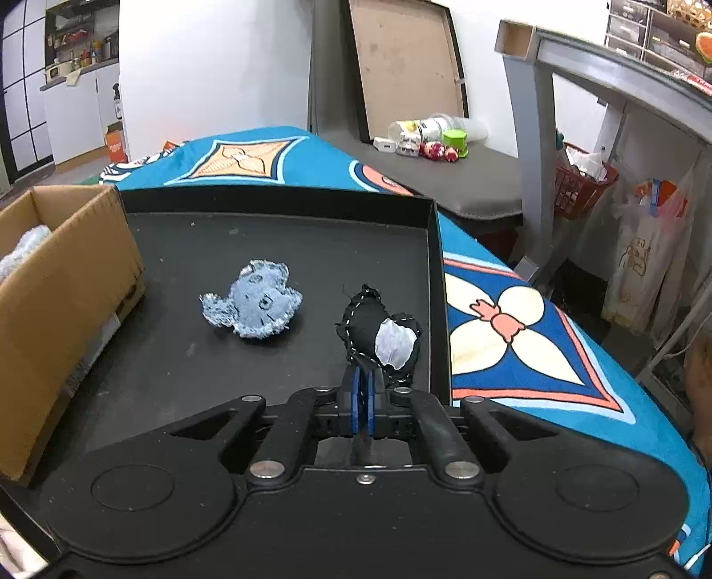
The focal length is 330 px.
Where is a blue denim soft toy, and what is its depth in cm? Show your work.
Location: (260, 304)
Endpoints: (223, 326), (286, 281)
Apparent size = √((286 - 223)² + (326 - 281)²) = 77 px
Real size ≈ 5.2 cm
Distance from the camera = focal length · real size / apparent size = 330 · 5.2 / 77 = 22.3 cm
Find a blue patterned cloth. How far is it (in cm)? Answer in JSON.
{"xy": [537, 364], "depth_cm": 20.7}
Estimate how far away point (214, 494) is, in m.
0.045
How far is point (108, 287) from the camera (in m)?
0.172
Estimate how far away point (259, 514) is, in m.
0.044
